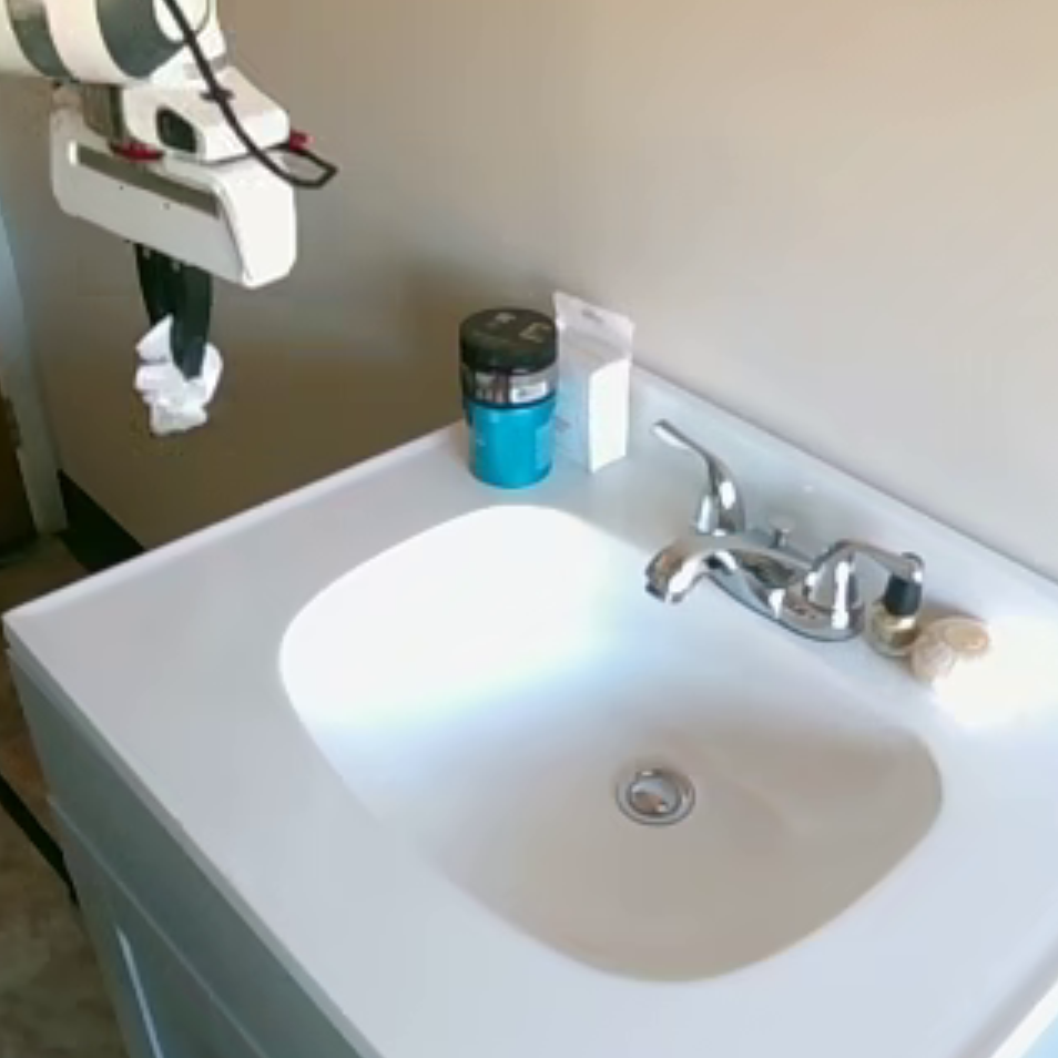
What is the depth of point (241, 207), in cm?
75.8
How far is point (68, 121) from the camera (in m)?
0.827
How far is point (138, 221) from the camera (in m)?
0.826
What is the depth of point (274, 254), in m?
0.786
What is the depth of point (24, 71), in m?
0.673
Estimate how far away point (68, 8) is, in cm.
63.6
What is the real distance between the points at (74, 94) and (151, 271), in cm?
12.0
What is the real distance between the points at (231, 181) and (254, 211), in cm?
2.1
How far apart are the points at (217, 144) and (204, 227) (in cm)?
6.6
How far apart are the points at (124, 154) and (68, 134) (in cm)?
7.6
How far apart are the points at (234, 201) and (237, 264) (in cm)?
4.3
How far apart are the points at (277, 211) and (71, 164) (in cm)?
17.1
